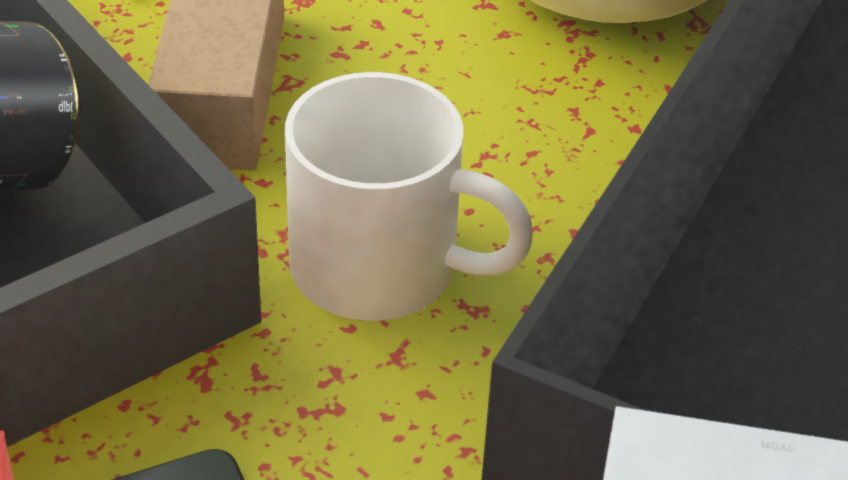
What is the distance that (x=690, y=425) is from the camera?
0.52 metres

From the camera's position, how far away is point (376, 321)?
2.496 feet

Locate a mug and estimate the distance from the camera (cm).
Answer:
[387, 224], 72.1 cm

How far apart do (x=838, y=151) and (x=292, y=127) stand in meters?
0.28

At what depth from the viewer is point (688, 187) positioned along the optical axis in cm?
77.2

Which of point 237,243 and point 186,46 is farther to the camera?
point 186,46

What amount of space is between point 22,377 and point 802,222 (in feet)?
1.20

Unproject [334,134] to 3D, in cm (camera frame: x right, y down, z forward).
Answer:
(-4.0, -4.7, 77.4)

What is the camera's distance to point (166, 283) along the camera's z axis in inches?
27.70

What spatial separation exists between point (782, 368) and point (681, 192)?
88 millimetres

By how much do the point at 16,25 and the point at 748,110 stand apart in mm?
351

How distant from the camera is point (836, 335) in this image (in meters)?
0.76

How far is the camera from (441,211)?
2.408 feet

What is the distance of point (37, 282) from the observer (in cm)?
66.7

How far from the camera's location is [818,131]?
859mm

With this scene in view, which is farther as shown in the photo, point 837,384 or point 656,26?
point 656,26

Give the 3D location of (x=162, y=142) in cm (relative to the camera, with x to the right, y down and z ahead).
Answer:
(-11.1, -4.1, 73.4)

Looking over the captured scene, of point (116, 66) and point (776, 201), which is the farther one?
point (776, 201)
